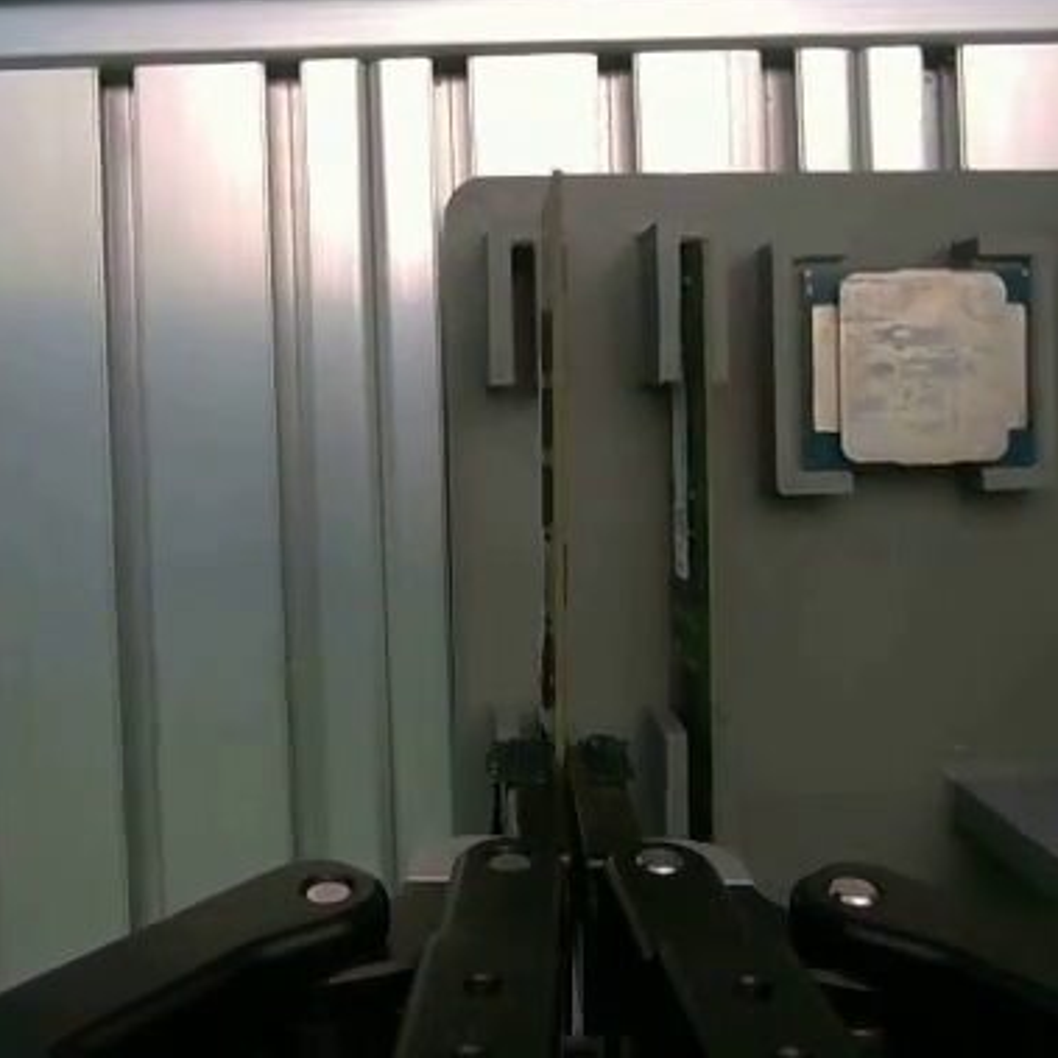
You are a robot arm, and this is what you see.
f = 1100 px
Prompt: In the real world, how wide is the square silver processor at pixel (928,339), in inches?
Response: ~1.7 in

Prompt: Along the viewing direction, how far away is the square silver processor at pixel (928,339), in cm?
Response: ~24.3 cm

